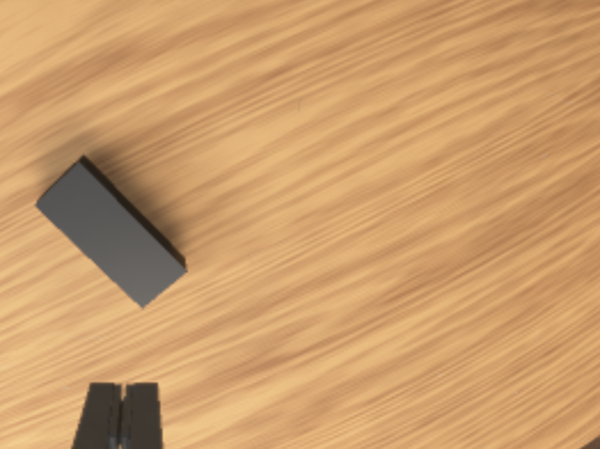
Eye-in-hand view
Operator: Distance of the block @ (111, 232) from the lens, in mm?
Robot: ~213 mm
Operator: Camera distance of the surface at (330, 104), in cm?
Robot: ~23.8 cm
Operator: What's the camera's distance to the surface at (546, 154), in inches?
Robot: ~11.0 in
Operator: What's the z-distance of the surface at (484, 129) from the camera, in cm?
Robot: ~26.4 cm
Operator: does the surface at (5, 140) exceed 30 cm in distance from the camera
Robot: no
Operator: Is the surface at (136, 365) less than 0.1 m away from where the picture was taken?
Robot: no
